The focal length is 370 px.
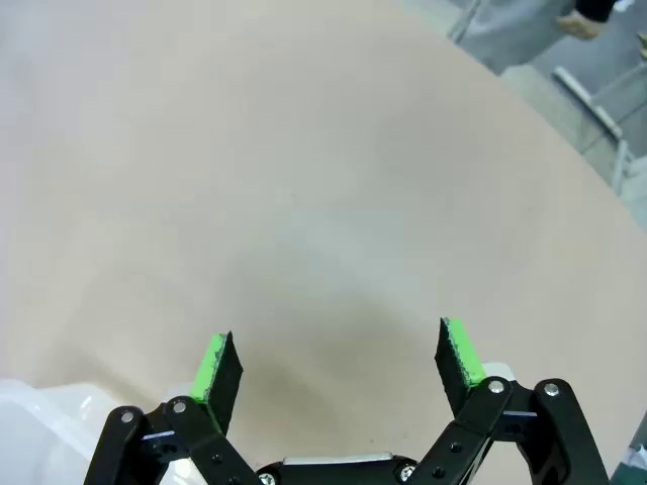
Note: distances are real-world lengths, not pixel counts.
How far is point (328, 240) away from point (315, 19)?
0.191 m

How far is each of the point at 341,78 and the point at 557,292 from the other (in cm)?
25.5

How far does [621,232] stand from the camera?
11.45 inches

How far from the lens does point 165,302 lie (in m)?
0.232

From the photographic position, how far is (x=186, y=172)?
243 millimetres

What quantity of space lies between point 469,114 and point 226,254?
0.224m

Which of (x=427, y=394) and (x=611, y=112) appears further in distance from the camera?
(x=611, y=112)

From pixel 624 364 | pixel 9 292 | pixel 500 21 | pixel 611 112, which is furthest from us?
pixel 611 112

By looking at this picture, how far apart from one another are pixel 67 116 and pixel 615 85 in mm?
2043

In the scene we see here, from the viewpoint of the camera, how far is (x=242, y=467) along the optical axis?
0.238ft

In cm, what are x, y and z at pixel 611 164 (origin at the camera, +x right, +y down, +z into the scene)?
(146.3, -43.9, 142.4)

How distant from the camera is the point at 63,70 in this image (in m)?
0.237

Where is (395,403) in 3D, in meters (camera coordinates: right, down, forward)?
(0.052, 0.110, 0.245)

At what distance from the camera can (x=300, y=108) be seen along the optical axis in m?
0.259

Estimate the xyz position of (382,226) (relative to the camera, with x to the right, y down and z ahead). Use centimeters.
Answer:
(4.2, -1.7, 25.7)

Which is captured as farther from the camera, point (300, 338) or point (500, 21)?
point (500, 21)

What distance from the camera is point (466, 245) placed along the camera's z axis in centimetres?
26.4

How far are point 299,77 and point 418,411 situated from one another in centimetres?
26.7

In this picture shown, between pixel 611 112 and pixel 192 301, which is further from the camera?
pixel 611 112

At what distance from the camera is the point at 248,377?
0.235m

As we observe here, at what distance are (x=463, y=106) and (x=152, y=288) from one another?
0.281m

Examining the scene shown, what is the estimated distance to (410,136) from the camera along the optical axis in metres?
0.267

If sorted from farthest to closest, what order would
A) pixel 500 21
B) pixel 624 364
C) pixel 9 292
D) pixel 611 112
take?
pixel 611 112 → pixel 500 21 → pixel 624 364 → pixel 9 292
